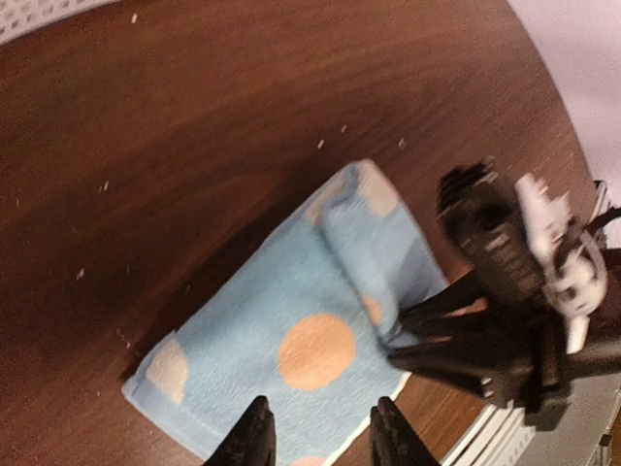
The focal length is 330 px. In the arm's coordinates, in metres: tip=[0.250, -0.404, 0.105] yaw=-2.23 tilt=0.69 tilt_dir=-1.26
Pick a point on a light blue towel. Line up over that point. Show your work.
Light blue towel: pixel (291, 330)
Where the gripper would land: (261, 362)
Error right in the image ≈ 0.016 m
Error up in the image ≈ 0.016 m
Image right, in the arm's axes = (cos(yaw), sin(yaw)) = (cos(-2.23), sin(-2.23)) = (-0.612, -0.790)
Image up, in the arm's axes = (-sin(yaw), cos(yaw)) = (0.790, -0.612)
Move = error right * image right + error up * image up = 0.016 * (-0.612, -0.790) + 0.016 * (0.790, -0.612) = (0.003, -0.022) m
New position = tip + move = (0.250, -0.404) + (0.003, -0.022) = (0.253, -0.426) m
Length of the move = sqrt(0.003^2 + (-0.022)^2) = 0.022 m
Lined up before the move (within 0.02 m)? 0.022 >= 0.02, so no
